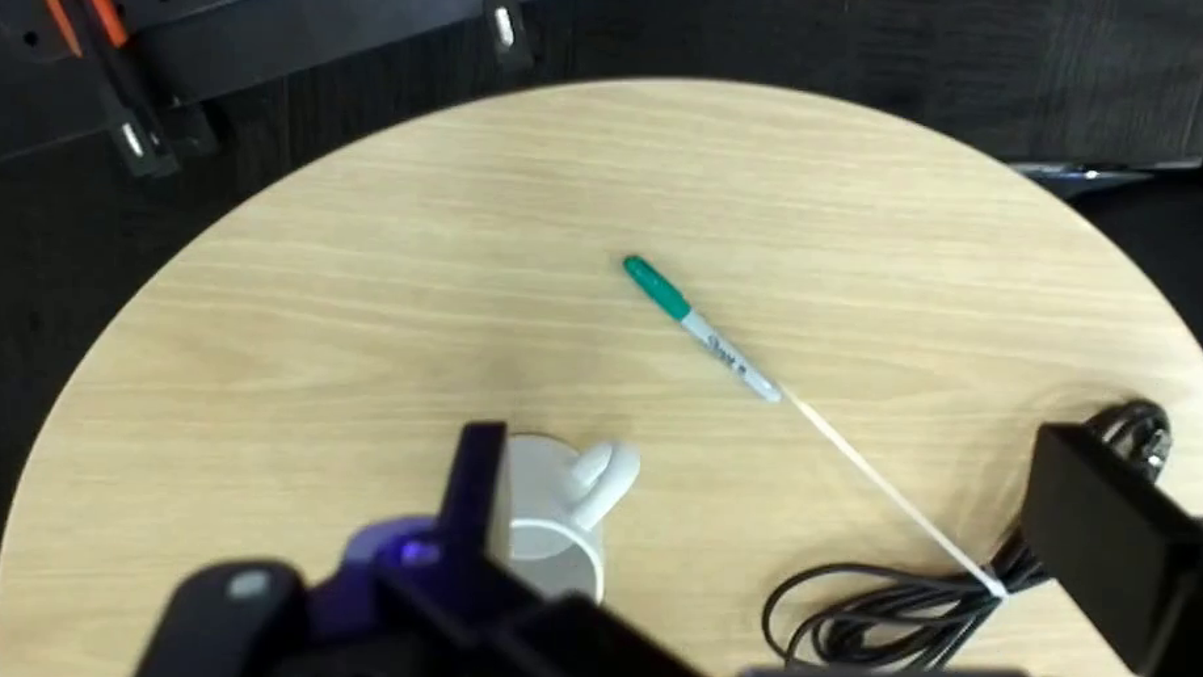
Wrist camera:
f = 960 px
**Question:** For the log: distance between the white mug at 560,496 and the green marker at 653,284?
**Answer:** 142 millimetres

